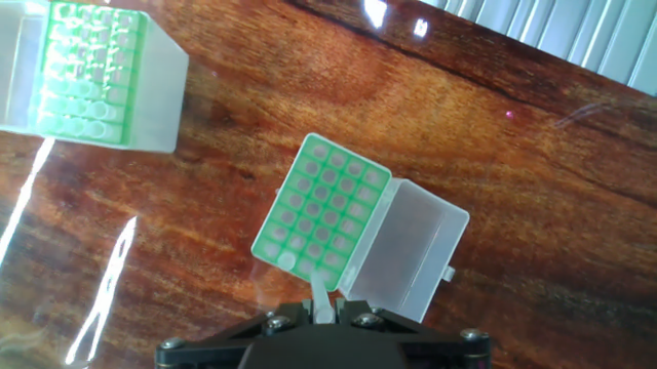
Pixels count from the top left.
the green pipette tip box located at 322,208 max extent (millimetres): 123
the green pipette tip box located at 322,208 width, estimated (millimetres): 84
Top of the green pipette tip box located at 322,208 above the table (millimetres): 136
